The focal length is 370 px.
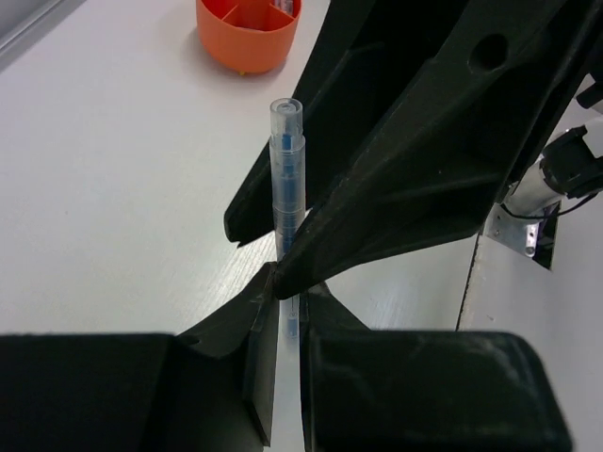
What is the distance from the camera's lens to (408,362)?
34mm

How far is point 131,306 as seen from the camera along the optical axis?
413 millimetres

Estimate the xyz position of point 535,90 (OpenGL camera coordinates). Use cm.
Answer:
(6.3, 3.8, -9.8)

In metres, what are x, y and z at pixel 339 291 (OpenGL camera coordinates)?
(0.046, -0.078, -0.477)

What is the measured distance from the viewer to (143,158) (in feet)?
1.575

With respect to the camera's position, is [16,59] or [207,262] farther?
[16,59]

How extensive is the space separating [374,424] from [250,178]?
93mm

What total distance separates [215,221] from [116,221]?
117mm

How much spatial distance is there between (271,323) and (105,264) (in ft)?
1.264

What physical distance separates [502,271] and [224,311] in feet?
1.805

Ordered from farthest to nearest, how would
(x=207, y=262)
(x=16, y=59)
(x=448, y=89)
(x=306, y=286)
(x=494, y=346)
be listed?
(x=16, y=59), (x=207, y=262), (x=306, y=286), (x=448, y=89), (x=494, y=346)

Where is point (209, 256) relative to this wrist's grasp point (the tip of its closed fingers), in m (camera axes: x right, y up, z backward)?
(-0.111, -0.015, -0.305)

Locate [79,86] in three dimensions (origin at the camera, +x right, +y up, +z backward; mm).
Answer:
(-306, 197, -496)

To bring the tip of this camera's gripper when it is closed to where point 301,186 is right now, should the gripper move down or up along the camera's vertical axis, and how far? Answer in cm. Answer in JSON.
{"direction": "up", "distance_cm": 3.0}

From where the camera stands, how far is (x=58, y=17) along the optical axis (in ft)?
1.761

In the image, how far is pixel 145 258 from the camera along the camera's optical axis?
436 millimetres

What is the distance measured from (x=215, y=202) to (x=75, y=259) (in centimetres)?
17.3

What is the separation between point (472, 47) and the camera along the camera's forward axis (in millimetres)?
85

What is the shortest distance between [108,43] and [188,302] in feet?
1.311

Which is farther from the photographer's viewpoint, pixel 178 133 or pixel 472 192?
pixel 178 133

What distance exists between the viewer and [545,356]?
1.671 feet

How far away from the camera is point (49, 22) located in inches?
20.95

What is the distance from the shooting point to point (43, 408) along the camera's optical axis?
0.031 metres

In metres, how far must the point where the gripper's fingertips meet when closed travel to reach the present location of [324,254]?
0.047

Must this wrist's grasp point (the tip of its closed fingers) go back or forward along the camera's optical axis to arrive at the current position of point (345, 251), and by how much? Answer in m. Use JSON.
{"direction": "back", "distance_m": 0.038}

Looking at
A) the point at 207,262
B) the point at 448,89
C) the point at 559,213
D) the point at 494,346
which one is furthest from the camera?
the point at 559,213

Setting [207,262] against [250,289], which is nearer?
[250,289]
